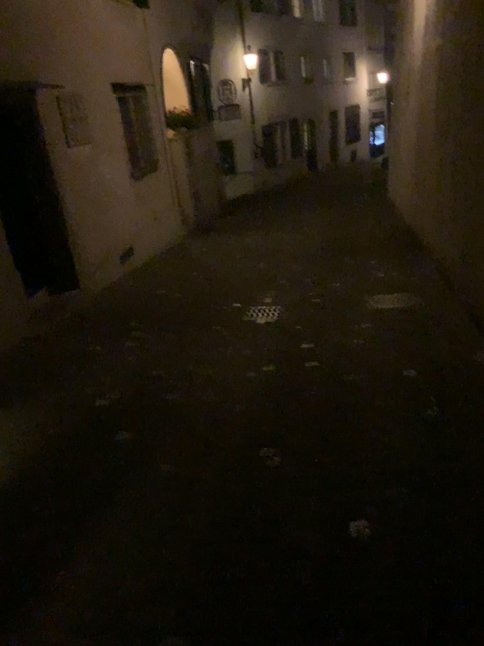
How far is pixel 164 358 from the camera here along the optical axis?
4.28 metres

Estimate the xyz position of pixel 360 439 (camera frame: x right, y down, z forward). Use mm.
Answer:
(621, 638, 2771)

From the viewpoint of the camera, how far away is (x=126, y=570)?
2.06 metres

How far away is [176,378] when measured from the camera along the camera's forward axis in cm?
388

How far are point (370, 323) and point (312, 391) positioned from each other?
50.3 inches

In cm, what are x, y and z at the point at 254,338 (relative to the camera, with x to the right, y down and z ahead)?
(12, 19, 455)

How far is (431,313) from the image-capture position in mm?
4477

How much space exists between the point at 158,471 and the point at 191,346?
189 centimetres

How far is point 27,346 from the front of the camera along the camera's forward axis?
15.9ft

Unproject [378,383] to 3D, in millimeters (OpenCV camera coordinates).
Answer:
(870, 428, 3385)

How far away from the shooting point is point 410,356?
3.78 metres

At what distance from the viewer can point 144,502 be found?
2479 millimetres

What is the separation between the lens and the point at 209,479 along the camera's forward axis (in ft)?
8.56

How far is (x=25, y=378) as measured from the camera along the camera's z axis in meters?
4.03
